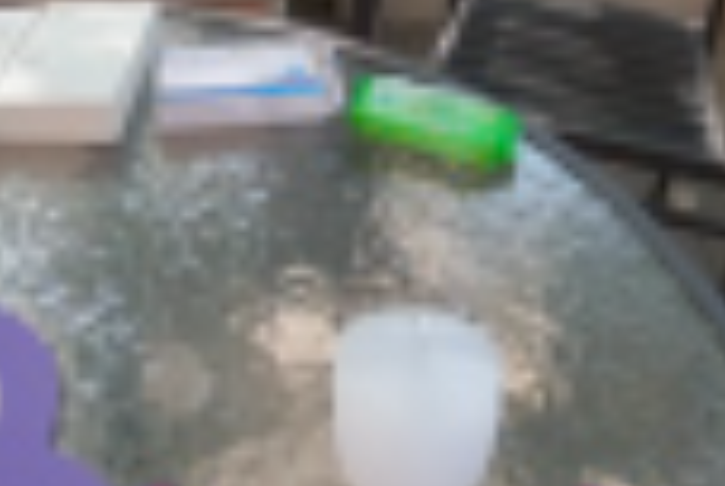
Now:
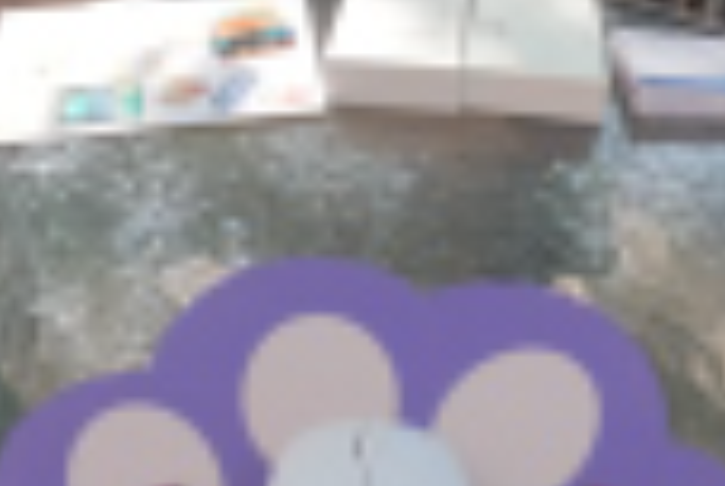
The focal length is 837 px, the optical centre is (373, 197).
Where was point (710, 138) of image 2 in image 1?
[247, 143]
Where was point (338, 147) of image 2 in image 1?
out of view
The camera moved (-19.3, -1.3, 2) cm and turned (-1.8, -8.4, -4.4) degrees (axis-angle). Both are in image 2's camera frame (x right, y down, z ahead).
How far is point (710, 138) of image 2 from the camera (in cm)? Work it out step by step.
Same point in image 1: (247, 143)
Lens distortion: too large to triangulate
Estimated depth: about 43.3 cm
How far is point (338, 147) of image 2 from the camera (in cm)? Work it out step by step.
Same point in image 1: out of view, so can't triangulate
Estimated depth: about 42.1 cm
